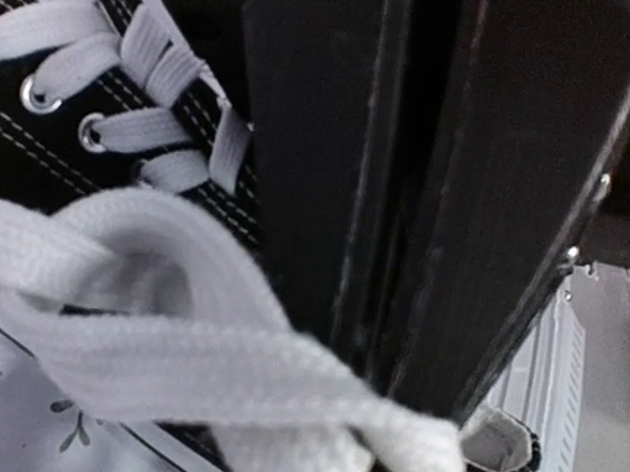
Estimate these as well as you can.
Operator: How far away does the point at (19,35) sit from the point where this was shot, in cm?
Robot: 8.6 centimetres
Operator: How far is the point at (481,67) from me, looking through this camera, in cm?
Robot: 4.7 centimetres
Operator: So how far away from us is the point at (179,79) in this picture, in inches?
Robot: 4.0 inches
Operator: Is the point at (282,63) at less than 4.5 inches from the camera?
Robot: yep
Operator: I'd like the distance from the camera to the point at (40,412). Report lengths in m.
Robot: 0.100 metres
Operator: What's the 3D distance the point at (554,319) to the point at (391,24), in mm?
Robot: 337 millimetres
